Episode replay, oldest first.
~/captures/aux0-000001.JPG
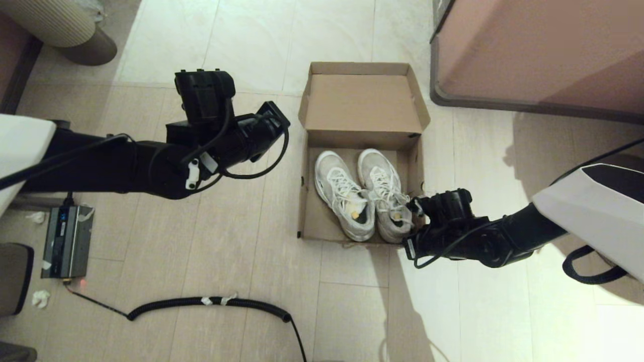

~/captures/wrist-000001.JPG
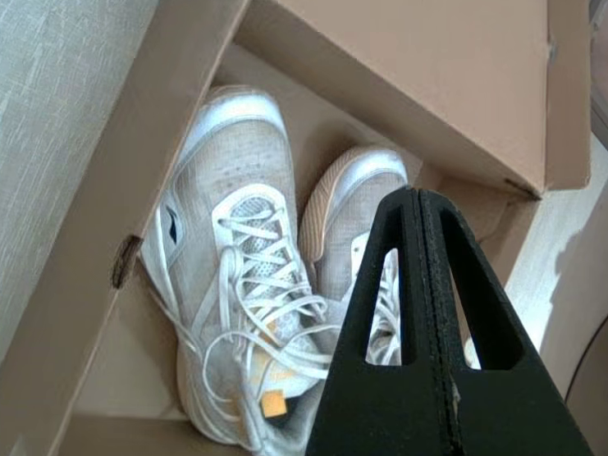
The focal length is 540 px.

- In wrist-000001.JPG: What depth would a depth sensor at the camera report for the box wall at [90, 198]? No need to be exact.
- 33 cm.
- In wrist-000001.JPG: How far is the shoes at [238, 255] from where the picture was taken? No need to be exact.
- 35 cm.
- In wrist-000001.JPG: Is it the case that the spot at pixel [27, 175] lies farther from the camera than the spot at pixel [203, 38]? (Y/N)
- Y.
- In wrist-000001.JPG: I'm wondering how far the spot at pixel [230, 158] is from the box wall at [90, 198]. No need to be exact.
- 8 cm.
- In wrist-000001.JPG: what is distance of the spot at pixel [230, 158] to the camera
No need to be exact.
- 34 cm.
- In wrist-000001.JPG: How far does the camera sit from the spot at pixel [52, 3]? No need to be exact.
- 31 cm.
